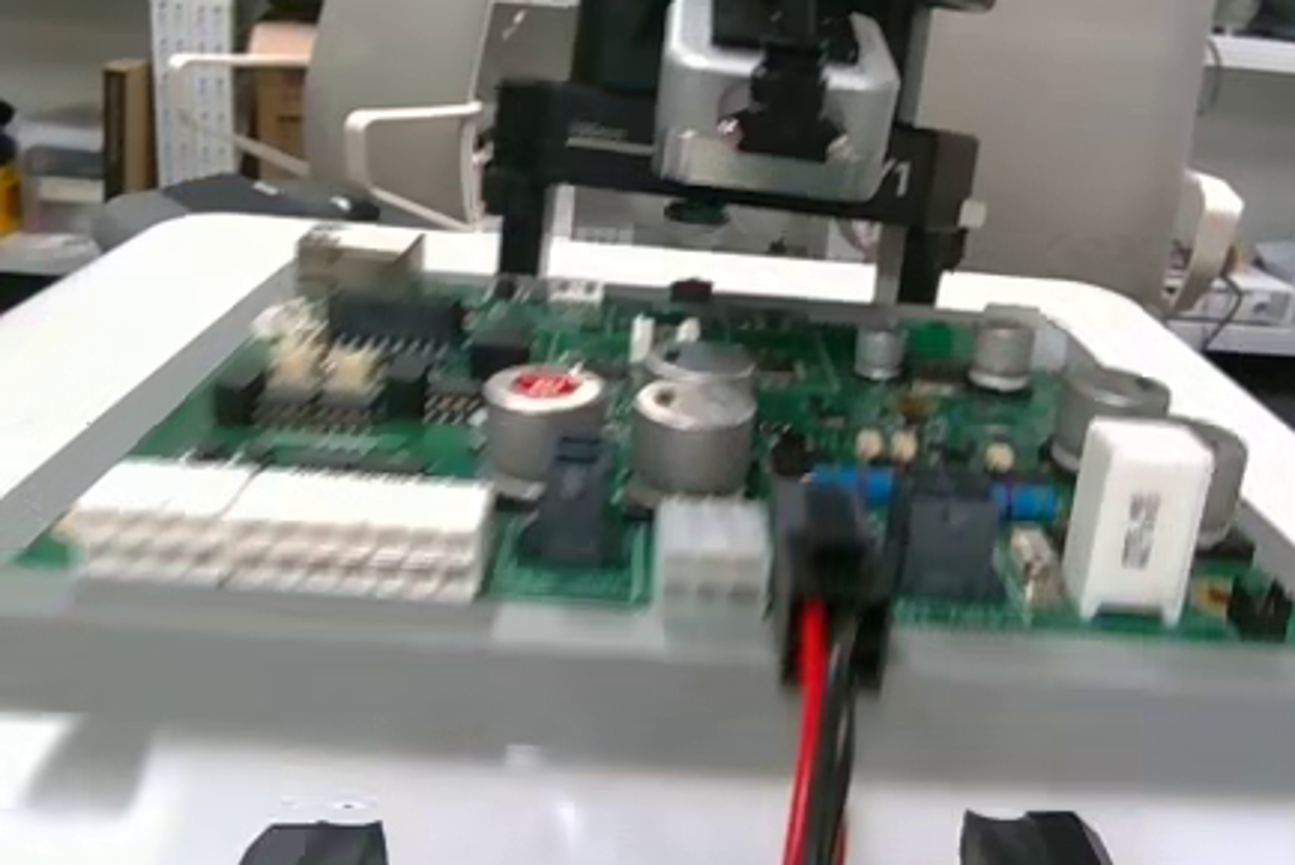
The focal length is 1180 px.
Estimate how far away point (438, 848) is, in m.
0.15
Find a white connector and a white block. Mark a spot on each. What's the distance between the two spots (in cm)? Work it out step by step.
White connector: pixel (698, 552), depth: about 15.1 cm
White block: pixel (1137, 513), depth: about 15.6 cm
Gap across the image: about 5.9 cm
Depth gap = 15.6 - 15.1 = 0.5 cm
Distance = sqrt(gap across the image^2 + depth gap^2) = sqrt(5.9^2 + 0.5^2) = 5.9 cm
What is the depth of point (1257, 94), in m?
2.81
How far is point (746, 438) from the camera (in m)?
0.18
